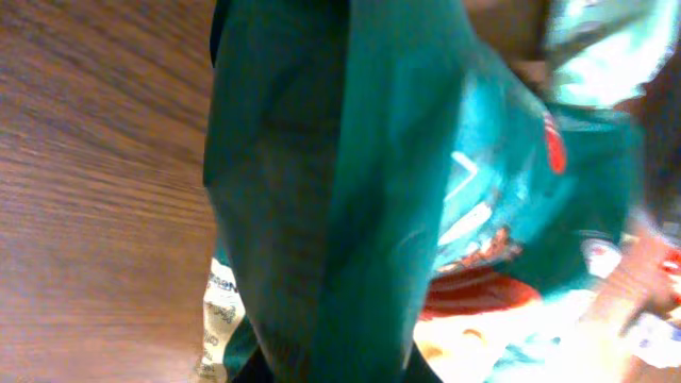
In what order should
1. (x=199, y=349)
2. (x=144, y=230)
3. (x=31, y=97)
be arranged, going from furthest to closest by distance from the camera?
(x=199, y=349), (x=144, y=230), (x=31, y=97)

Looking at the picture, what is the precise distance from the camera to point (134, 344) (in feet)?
0.414

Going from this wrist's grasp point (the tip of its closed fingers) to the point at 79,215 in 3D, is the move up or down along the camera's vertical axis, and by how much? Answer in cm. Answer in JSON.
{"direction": "up", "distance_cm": 2.7}

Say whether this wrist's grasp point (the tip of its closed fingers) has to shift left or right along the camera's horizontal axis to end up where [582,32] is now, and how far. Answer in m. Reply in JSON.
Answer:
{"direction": "right", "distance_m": 0.113}

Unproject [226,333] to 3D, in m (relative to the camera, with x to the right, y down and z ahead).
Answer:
(-0.045, 0.055, 0.134)

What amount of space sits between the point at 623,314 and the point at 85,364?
69.6cm

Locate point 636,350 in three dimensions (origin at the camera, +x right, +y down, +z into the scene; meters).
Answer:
(0.523, 0.281, 0.608)

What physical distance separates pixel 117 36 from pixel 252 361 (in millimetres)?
87

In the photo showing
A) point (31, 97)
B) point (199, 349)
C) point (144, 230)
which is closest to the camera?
point (31, 97)

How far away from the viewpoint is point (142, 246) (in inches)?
4.49

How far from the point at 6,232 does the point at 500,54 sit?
19.7 cm

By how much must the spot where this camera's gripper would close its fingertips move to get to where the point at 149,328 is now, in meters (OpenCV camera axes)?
(-0.071, 0.017, 0.032)

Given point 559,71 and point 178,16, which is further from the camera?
point 559,71

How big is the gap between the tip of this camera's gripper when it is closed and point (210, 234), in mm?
58

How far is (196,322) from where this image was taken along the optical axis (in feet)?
0.447

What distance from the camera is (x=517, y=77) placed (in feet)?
0.579

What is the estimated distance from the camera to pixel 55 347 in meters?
0.112

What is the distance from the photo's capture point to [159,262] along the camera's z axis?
0.119m

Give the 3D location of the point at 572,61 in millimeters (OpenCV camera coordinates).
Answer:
(109, -62, 162)

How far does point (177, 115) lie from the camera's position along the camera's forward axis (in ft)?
0.341

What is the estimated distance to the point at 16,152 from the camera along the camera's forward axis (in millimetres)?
88

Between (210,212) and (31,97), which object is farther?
(210,212)

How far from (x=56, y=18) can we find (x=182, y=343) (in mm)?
116

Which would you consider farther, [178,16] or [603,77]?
[603,77]

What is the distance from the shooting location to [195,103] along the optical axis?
0.345 ft

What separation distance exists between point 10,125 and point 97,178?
0.022 meters

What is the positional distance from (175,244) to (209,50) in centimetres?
6.5
